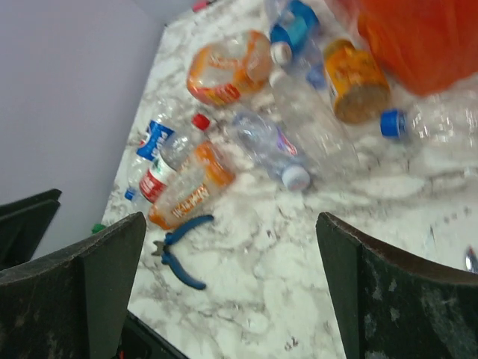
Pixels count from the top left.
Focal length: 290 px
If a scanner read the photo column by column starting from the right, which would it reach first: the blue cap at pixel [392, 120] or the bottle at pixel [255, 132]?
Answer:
the blue cap
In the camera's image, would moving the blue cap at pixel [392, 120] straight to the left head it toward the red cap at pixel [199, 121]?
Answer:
yes
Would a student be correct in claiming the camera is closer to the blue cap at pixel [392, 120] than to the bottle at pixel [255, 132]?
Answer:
yes
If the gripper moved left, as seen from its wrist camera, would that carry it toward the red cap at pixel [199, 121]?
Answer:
yes
